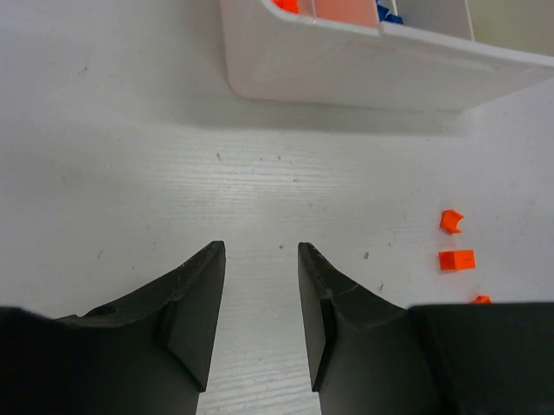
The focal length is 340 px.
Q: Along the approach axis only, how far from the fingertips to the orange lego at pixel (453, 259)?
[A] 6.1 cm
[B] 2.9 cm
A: [A] 6.1 cm
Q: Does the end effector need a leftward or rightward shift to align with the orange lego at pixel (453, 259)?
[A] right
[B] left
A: [A] right
